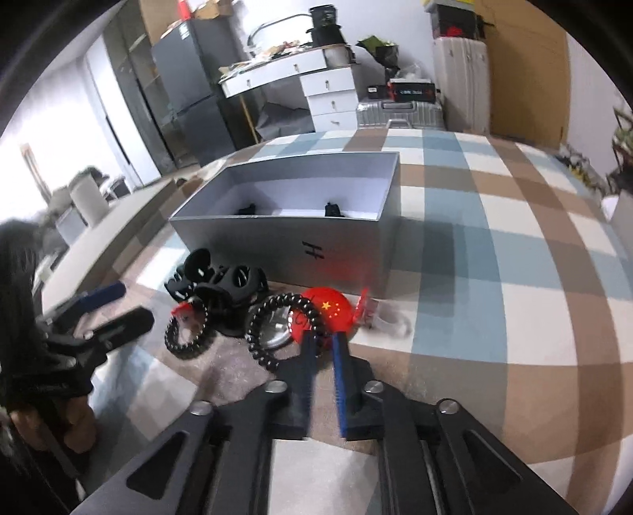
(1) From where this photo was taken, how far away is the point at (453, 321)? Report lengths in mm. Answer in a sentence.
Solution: The point at (453, 321) has a depth from the camera of 138 millimetres.
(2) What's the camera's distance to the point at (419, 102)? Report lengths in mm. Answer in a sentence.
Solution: Looking through the camera, the point at (419, 102) is about 934 millimetres away.
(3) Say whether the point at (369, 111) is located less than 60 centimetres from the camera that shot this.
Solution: No
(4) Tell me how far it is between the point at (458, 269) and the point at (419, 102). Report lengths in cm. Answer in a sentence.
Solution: The Euclidean distance from the point at (458, 269) to the point at (419, 102) measures 122.6 centimetres.
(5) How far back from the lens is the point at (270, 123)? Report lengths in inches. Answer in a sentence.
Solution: From the viewpoint of this photo, the point at (270, 123) is 63.2 inches away.
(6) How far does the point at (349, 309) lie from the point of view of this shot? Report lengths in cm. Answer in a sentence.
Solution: The z-distance from the camera to the point at (349, 309) is 15.1 centimetres.
